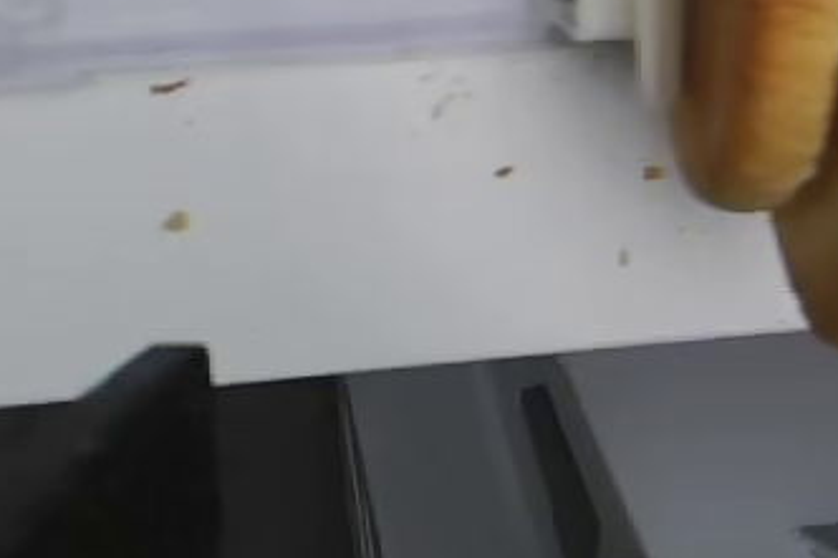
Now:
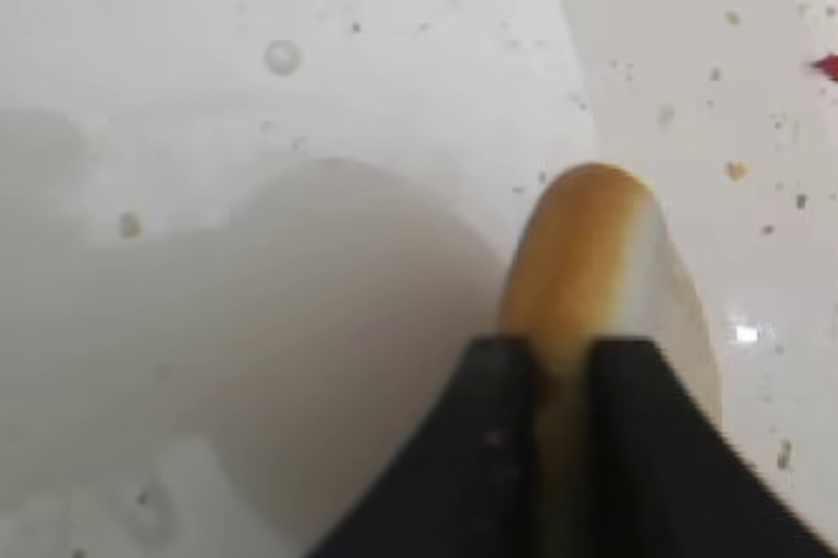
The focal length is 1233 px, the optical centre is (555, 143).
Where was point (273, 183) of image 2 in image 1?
out of view
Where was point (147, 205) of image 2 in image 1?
out of view
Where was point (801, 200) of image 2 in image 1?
out of view
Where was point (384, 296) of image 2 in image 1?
out of view
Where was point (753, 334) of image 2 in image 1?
out of view
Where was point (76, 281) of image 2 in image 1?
out of view
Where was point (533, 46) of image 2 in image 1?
out of view
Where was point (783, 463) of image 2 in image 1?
out of view
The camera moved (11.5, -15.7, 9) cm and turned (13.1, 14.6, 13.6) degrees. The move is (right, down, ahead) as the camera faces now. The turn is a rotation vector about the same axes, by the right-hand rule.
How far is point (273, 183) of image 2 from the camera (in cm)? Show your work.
Match in image 1: out of view, so can't triangulate
Depth ≈ 20.4 cm
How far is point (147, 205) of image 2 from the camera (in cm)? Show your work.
Match in image 1: out of view, so can't triangulate
Depth ≈ 19.6 cm
